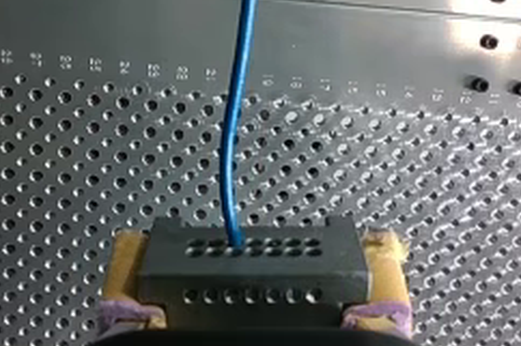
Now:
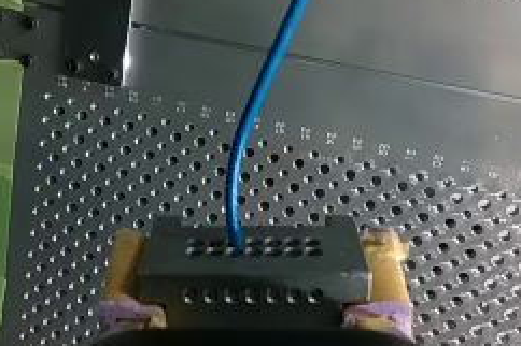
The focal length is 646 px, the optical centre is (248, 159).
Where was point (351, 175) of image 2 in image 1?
[155, 104]
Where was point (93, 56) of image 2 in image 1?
out of view
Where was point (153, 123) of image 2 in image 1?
out of view
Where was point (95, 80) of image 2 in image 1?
out of view
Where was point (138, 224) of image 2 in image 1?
out of view
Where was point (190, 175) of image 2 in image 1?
out of view
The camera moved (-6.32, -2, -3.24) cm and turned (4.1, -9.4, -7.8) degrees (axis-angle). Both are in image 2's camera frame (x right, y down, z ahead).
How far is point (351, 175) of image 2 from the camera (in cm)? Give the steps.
Match in image 1: (155, 104)
Lens distortion: small
With the camera's turn undone = (155, 104) rotated by (-4.1, 9.4, 7.8) degrees = (267, 146)
Shift in x = 267 - 351 = -84 px
Pixels from centre = 267 - 248 = 19 px
Depth = (focal length · move right - pixels from centre · move ahead) / shift = (646 · (-6.32) - 19 · (-3.24)) / (-84) = (-4082.72 - (-61.56)) / (-84) = -4021.16 / (-84) = 47.9 cm
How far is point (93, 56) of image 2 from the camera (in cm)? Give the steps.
Match in image 1: out of view, so can't triangulate
Estimated depth ≈ 48.3 cm
